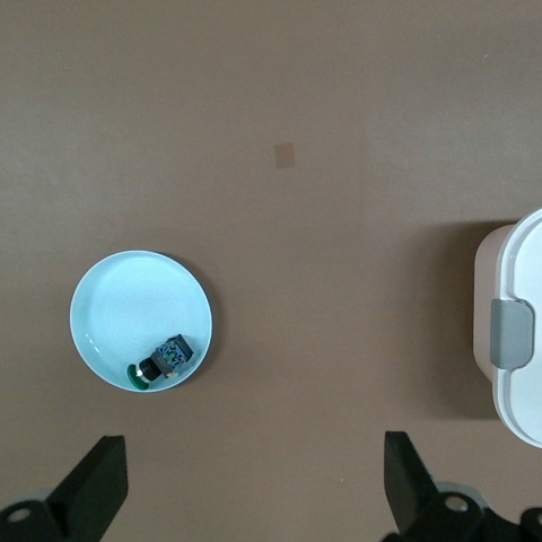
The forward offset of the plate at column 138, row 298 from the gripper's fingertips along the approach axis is 40.7 cm.
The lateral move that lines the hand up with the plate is 18.3 cm to the left.
